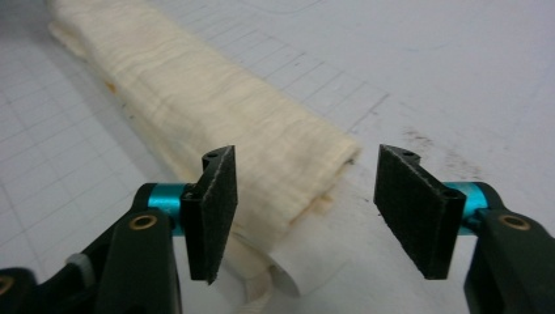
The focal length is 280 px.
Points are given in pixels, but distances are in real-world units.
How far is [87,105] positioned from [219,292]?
16.7 centimetres

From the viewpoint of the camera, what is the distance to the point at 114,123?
190mm

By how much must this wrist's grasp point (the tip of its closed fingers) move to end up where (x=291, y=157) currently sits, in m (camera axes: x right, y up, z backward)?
(-0.002, 0.008, -0.017)

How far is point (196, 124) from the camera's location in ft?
0.489

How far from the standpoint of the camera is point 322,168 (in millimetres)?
121

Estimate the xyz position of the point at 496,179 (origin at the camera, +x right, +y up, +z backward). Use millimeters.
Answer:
(120, -12, -154)

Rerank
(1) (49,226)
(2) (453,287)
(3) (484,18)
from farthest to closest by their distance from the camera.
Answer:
(3) (484,18)
(1) (49,226)
(2) (453,287)

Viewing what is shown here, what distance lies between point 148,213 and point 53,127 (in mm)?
172

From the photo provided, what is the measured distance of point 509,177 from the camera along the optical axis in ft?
0.507

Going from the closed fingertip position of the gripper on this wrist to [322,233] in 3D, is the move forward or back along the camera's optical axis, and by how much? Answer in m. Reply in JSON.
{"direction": "forward", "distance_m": 0.022}

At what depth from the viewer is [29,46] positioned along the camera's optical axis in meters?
0.255

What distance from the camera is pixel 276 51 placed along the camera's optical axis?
24.0 centimetres

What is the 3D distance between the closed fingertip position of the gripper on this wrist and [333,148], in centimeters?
2.5

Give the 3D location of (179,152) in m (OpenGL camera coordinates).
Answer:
(-0.051, 0.003, -0.150)

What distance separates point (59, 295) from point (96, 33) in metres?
0.217

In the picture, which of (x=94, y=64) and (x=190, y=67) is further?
(x=94, y=64)

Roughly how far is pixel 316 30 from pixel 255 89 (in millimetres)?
131

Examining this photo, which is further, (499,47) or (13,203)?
(499,47)

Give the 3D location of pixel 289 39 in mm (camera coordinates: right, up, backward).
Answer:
(12, 104, -252)

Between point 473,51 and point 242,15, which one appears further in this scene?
point 242,15

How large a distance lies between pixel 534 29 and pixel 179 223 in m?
0.337

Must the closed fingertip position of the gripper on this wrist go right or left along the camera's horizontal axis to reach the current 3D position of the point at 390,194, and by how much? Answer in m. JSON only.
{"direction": "right", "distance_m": 0.028}

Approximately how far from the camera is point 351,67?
22.3cm

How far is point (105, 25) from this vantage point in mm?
218

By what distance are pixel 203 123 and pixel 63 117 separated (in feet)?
0.391

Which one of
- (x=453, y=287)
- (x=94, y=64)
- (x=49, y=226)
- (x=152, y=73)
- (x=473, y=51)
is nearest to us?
(x=453, y=287)

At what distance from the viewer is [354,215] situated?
142 mm
